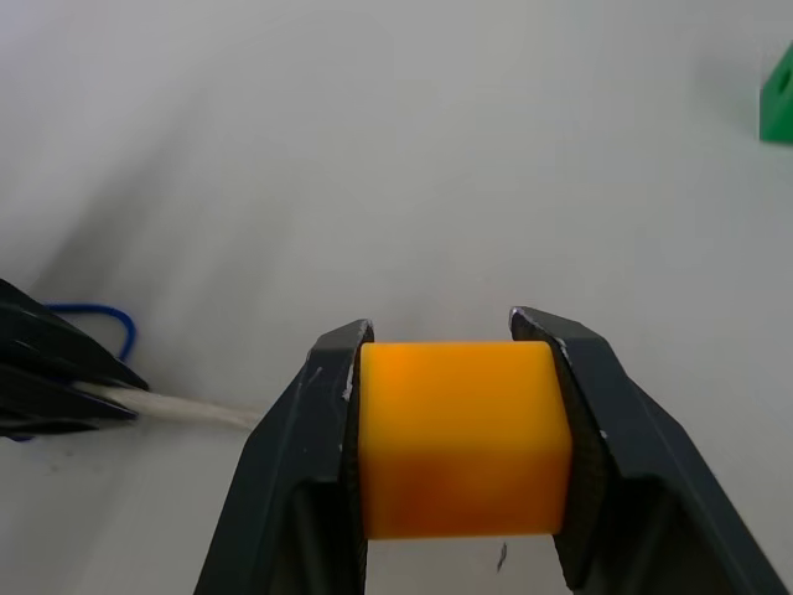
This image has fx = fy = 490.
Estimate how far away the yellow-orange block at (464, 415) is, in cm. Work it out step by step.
Physical size ~ 2.8 cm
Endpoints: (463, 343), (467, 536)
Size in the image = sqrt((467 - 463)**2 + (536 - 343)**2) = 193 px
Depth = focal length * physical size / size in the image = 490 * 2.8 / 193 = 7.1 cm
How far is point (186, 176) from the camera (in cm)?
20.1
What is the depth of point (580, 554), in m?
0.061
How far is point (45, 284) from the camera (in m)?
0.180
